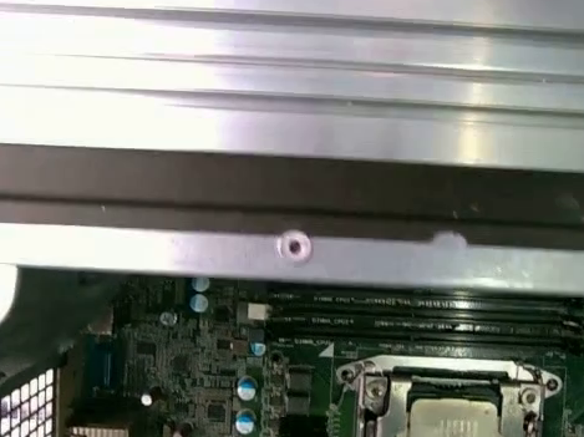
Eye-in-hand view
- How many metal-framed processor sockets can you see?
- I can see one metal-framed processor socket.
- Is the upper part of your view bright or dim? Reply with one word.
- Bright
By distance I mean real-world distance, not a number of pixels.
- Distance from the spot at pixel column 562, row 9 to the spot at pixel column 9, row 436? Roughly is fine.
- I'd say 296 mm.
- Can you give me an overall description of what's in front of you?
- I see long, shiny silver metal bars or panels stretching across the upper part of the view, with a dark band between them. Below is a green circuit board crowded with electronic parts, including slots and a metal-framed processor socket at the lower right. It looks like the inside of a computer or server.
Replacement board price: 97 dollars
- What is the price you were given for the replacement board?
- 97 dollars
- How far away from the viewer does the spot at pixel column 522, row 178 sit? Roughly is fine.
- About 75 mm from the camera.
